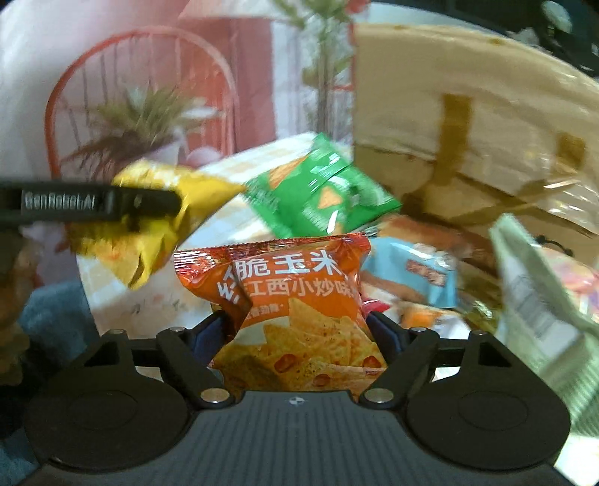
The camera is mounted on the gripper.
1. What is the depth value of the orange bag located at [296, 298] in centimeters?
~11.0 cm
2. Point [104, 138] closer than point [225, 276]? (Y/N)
N
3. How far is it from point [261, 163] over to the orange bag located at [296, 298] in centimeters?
~43.6 cm
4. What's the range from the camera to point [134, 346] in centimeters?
~7.6 cm
